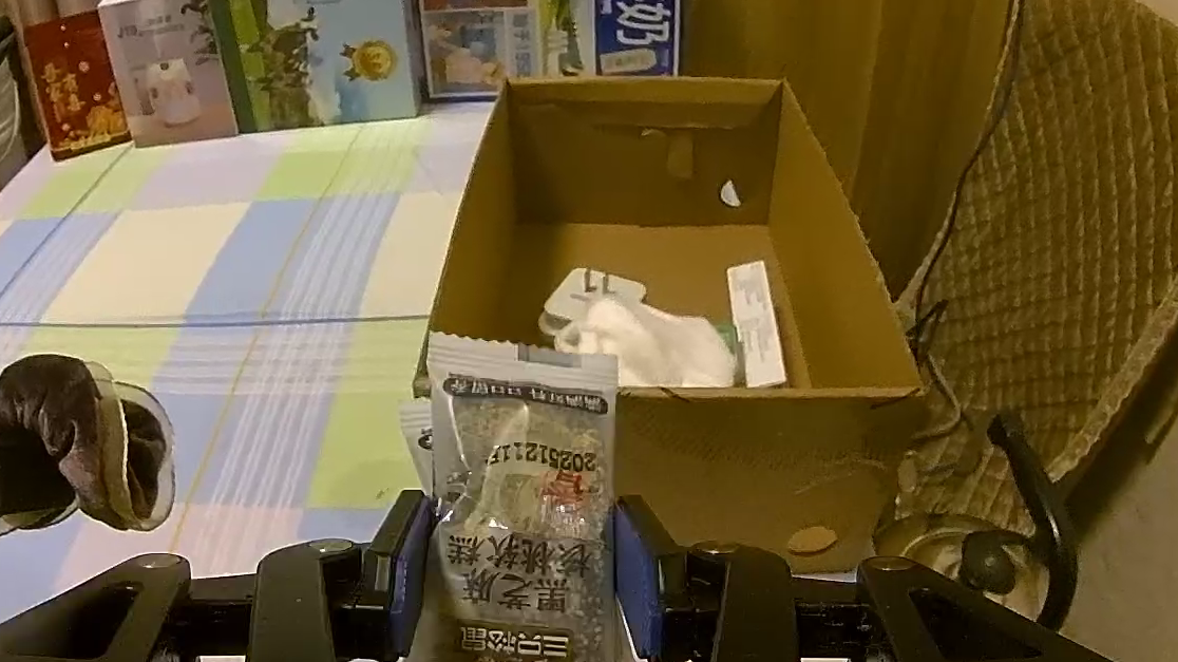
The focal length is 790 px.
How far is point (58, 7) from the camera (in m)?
1.541
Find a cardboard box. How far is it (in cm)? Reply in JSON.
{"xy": [314, 23], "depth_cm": 74.7}
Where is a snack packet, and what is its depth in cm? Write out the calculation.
Position in the image: (519, 423)
Edges: (439, 512), (609, 512)
Span in pixels = 609 − 439 = 170 px
Real span ≈ 2.9 cm
Depth = focal length × real span / span in pixels = 790 × 2.9 / 170 = 13.5 cm
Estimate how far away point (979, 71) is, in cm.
89.9
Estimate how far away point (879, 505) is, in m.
0.334
